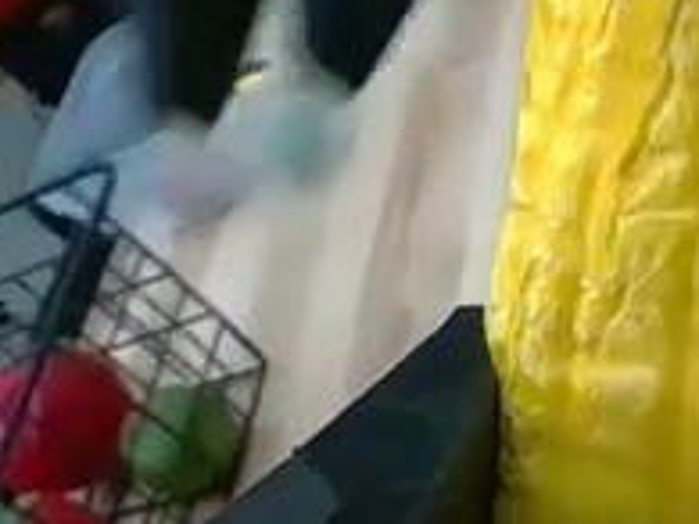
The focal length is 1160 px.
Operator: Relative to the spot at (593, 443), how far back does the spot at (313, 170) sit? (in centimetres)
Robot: 53.5 cm
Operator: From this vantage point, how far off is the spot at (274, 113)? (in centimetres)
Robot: 60.6 cm
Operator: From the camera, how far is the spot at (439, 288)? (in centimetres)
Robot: 49.8 cm
